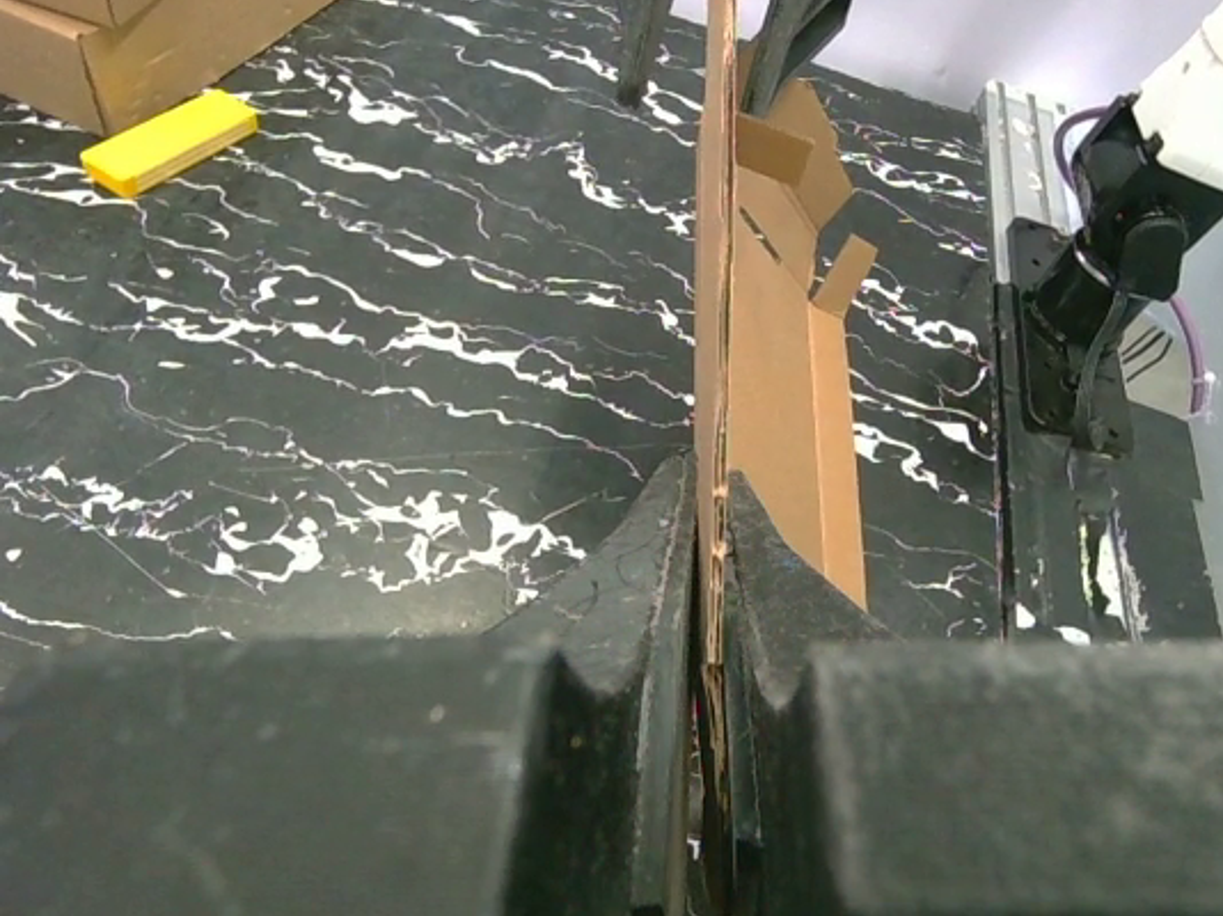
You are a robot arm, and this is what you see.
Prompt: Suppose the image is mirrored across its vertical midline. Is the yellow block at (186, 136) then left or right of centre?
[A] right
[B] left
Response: [A] right

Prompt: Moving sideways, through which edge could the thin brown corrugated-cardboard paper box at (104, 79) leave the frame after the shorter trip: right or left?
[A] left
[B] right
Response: [A] left

